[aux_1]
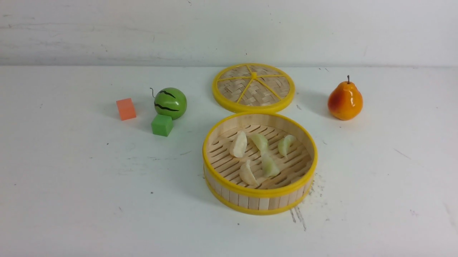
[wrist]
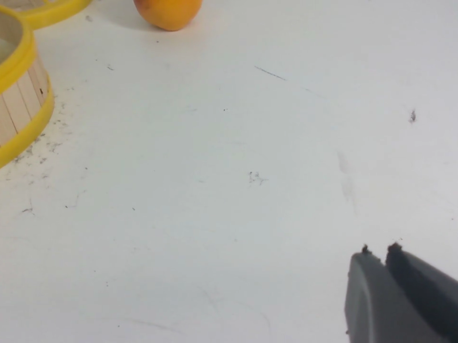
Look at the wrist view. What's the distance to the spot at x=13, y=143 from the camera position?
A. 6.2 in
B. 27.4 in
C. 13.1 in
C
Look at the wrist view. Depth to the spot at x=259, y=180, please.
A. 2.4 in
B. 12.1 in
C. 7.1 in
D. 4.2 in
B
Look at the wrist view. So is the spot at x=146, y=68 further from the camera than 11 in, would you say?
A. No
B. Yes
B
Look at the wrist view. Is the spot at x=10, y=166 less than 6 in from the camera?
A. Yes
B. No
B
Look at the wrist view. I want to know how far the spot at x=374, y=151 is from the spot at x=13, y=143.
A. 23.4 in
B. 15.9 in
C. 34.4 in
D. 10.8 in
D
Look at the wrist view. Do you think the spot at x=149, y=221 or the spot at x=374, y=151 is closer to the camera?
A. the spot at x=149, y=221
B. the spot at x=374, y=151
A
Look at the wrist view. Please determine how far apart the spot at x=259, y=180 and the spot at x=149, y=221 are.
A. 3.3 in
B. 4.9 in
A
